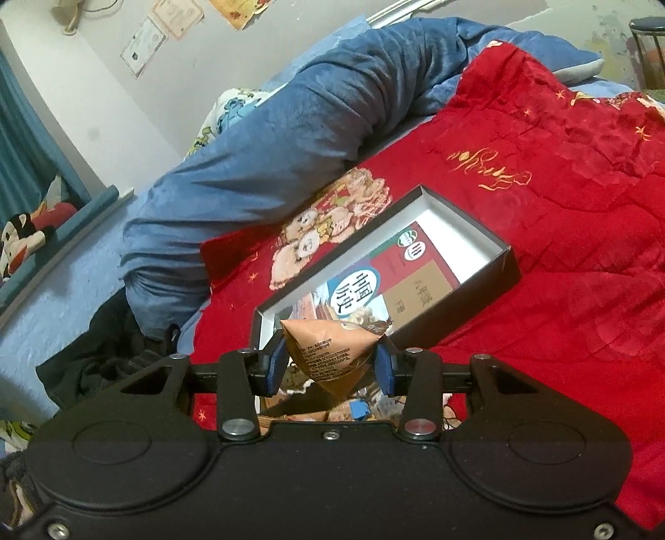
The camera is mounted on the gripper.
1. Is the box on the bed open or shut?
The box is open, with its contents showing.
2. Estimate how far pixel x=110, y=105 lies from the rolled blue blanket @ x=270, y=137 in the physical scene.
115.8 cm
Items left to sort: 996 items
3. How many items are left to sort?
There are 996 items left to sort.
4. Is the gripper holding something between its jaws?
Yes, the gripper is holding a small orange-brown packet.
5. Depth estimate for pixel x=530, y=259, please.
24.4 cm
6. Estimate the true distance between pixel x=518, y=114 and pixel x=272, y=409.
59.5 cm
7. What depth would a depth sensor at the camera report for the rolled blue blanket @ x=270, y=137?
66.6 cm
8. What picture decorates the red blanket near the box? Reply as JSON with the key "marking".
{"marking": "cartoon bears"}
